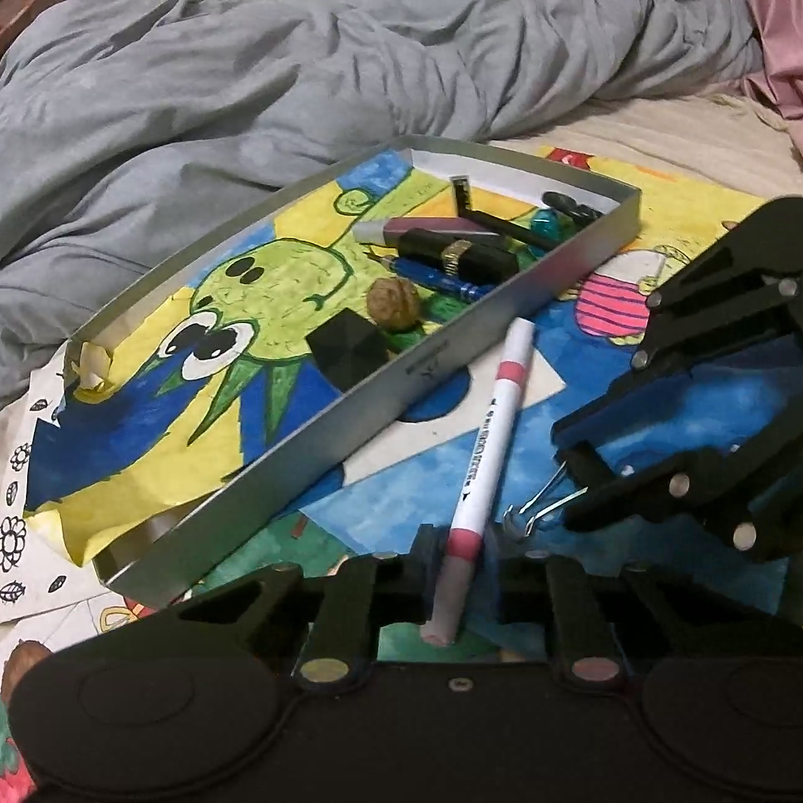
gripper aperture needed for the walnut at pixel [394, 302]? I need it in centimeters. Leave out the unit. 2.9
Could you work out the distance between the silver tray at pixel [456, 364] and the grey duvet at pixel [270, 92]? I need it in centimeters. Leave out the unit. 34.8
For the log: distance between the black cube at pixel [344, 346] and the walnut at pixel [394, 302]? I need it in centimeters. Leave out the unit. 3.6
